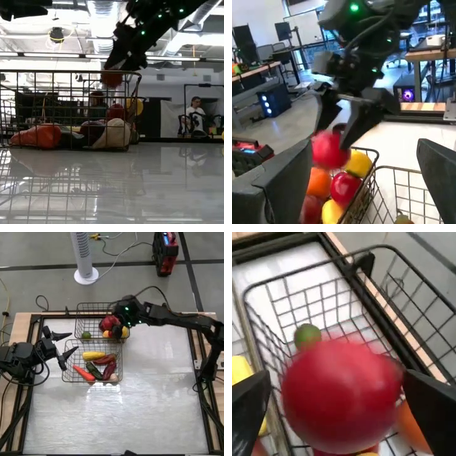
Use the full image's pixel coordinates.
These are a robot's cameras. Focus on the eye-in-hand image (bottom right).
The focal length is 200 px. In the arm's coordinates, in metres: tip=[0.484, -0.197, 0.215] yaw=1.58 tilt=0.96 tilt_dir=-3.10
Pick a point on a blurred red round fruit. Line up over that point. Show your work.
Blurred red round fruit: at (341, 397)
Spot straight below the gripper: (335, 379)
Error right in the picture ≈ 0.001 m
Error up in the picture ≈ -0.017 m
Picture right, in the arm's axes = (cos(yaw), sin(yaw)) = (cos(1.58), sin(1.58)) = (-0.009, 1.000)
Picture up, in the arm's axes = (-sin(yaw), cos(yaw)) = (-1.000, -0.009)
Move = error right × picture right + error up × picture up = 0.001 × (-0.009, 1.000) + (-0.017) × (-1.000, -0.009) = (0.017, 0.001) m
Target = tip + move = (0.484, -0.197) + (0.017, 0.001) = (0.501, -0.196) m
Distance to move = √(0.017² + 0.001²) = 0.017 m
Already lined up (within 0.02 m)? 0.017 < 0.02, so yes
